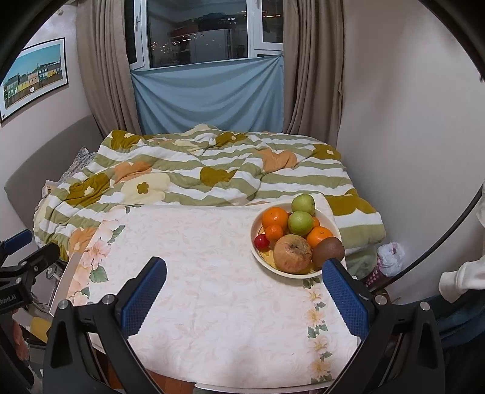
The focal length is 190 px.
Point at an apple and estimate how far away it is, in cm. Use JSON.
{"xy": [303, 203], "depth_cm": 38.6}
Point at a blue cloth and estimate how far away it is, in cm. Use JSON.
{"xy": [238, 95], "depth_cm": 133.3}
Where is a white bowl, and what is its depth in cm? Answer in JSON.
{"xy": [326, 222], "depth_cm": 39.9}
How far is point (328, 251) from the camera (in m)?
0.292
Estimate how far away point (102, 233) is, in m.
0.416
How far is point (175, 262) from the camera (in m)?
0.363
